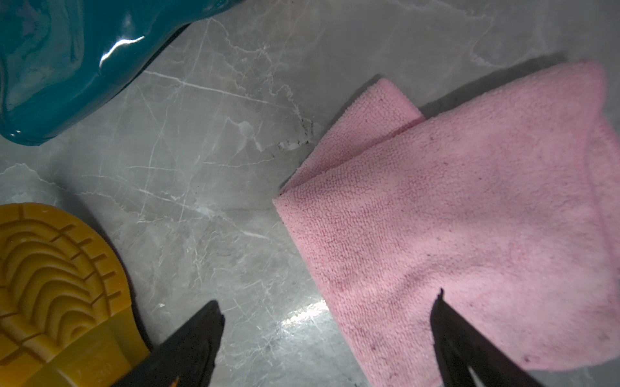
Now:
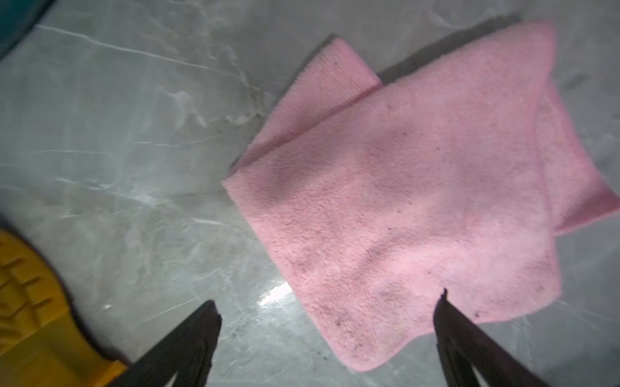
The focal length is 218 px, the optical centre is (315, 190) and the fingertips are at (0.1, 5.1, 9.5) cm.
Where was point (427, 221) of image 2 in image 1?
[469, 250]
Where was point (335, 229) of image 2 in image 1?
[374, 251]
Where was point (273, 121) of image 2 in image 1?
[321, 148]
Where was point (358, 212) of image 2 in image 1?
[397, 236]
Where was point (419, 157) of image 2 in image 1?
[460, 186]
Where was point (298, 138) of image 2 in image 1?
[344, 164]
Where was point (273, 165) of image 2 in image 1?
[319, 187]
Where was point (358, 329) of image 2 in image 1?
[394, 356]
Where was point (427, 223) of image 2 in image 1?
[469, 252]
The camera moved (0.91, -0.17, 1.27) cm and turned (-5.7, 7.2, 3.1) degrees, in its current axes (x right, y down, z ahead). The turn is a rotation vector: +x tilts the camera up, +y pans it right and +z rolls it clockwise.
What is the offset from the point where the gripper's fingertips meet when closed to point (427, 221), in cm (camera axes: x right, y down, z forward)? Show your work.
Same point in image 1: (469, 250)
Lens distortion: small
With the camera's turn undone = (469, 250) rotated by (5.7, -7.2, -3.1) degrees = (431, 217)
Parallax in x = 431 - 427 = 4 px, too small to triangulate
Depth ~ 12.7 cm
Right of the camera = (x - centre x) * depth / focal length = (427 - 315) * 12.7 / 218 = 6.5 cm
Down from the camera = (y - centre y) * depth / focal length = (221 - 190) * 12.7 / 218 = 1.8 cm
Offset = (right, down, depth) - fingertips = (6.5, 1.8, 12.7) - (0.1, 5.1, 9.5) = (6.4, -3.3, 3.2) cm
Between the fingers? no
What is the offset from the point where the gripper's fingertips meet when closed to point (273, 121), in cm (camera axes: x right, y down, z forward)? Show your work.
Same point in image 1: (321, 148)
Lens distortion: small, but non-square pixels can throw off triangulation
Depth ~ 12.9 cm
Right of the camera ~ -2.5 cm
Down from the camera ~ -3.8 cm
Offset = (right, down, depth) - fingertips = (-2.5, -3.8, 12.9) - (0.1, 5.1, 9.5) = (-2.6, -8.9, 3.4) cm
Between the fingers? no
